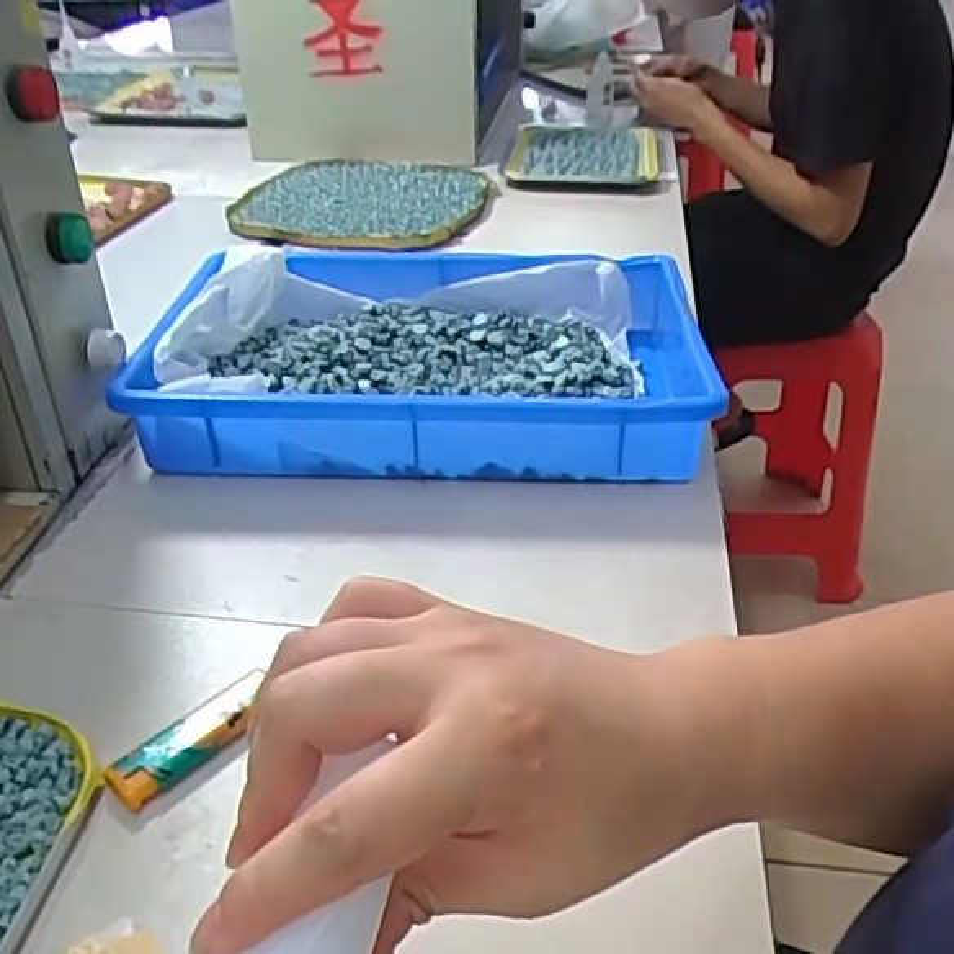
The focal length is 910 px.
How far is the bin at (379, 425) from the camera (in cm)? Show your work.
Edges: (108, 382), (727, 390)
Actual span: about 42.8 cm
Span in the image = sqrt((727 - 108)^2 + (390 - 382)^2) = 619 px
Depth = focal length * actual span / span in the image = 910 * 42.8 / 619 = 62.9 cm
